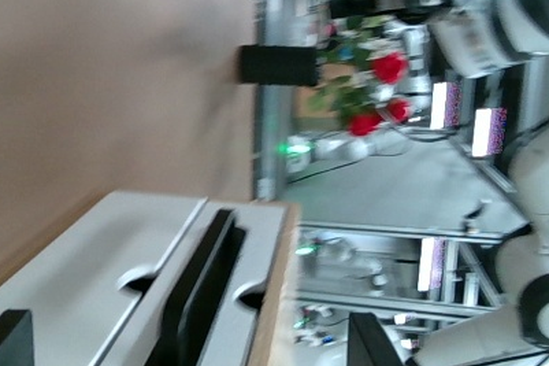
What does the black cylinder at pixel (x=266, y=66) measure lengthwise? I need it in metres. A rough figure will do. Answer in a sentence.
Physically, the black cylinder at pixel (x=266, y=66) is about 0.2 metres in length.

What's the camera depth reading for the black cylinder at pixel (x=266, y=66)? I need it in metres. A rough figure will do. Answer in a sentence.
The black cylinder at pixel (x=266, y=66) has a depth from the camera of 1.2 metres.

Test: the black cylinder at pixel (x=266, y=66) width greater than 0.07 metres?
yes

